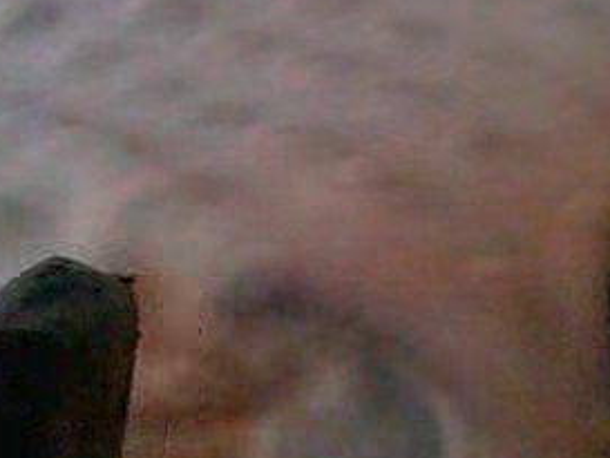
What distance is point (141, 284) from the camera at (inches)? Round it.
Answer: 4 inches
camera to point (302, 139) distance pls
In inches, please. Round it.
Answer: 5 inches
Give me the depth of point (282, 269). In inches, please. Round it.
Answer: 4 inches
Point (59, 88) vs point (48, 202), which is nearer the lens?
Answer: point (48, 202)
Estimate how far from the lens point (166, 430) is. In inches, please. Round it.
Answer: 4 inches
What's the distance to point (253, 284) from the camera position (inches)? Round it.
Answer: 4 inches
